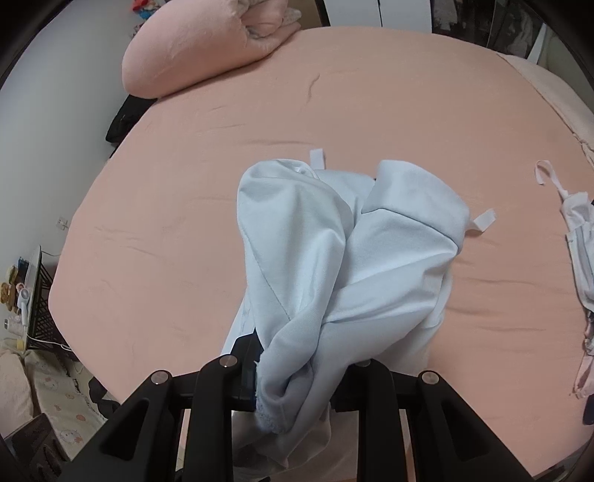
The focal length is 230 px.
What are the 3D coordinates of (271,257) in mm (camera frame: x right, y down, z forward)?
(-10, -1, 96)

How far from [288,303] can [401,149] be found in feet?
0.835

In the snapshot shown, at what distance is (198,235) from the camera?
26.4 cm

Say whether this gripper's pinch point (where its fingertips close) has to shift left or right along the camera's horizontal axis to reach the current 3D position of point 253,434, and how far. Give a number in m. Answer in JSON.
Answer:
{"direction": "left", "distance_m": 0.019}

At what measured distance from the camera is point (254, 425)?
7.3 centimetres

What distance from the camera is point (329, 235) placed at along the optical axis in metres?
0.096

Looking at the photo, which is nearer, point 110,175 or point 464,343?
point 464,343

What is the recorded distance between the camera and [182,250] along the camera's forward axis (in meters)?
0.262

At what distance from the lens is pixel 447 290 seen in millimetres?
109

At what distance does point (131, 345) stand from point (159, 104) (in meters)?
0.844

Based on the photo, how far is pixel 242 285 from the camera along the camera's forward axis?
0.726 feet

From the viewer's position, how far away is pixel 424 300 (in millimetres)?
92

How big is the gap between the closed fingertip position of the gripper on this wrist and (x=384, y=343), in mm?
57

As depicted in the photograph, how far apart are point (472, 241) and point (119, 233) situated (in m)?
0.521

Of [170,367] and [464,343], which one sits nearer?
[464,343]

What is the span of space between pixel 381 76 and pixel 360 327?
491 mm

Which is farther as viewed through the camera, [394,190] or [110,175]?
[110,175]

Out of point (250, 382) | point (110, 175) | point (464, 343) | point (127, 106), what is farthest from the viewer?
point (127, 106)

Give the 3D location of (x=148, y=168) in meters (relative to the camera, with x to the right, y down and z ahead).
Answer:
(-0.318, -0.194, 0.390)

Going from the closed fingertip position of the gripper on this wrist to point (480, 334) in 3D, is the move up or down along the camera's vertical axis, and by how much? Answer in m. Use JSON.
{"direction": "down", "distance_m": 0.030}

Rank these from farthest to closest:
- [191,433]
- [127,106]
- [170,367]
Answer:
[127,106] > [170,367] > [191,433]

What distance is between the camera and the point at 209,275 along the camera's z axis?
236mm

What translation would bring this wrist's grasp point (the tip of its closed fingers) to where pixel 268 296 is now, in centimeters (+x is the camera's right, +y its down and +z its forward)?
(-1.2, -2.1, -3.6)

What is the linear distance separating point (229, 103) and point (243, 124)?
0.443 ft

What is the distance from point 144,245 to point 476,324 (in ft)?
1.367

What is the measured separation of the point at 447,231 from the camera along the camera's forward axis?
0.098 m

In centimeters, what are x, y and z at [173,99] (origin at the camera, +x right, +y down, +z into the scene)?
(-42.6, -55.3, 56.9)
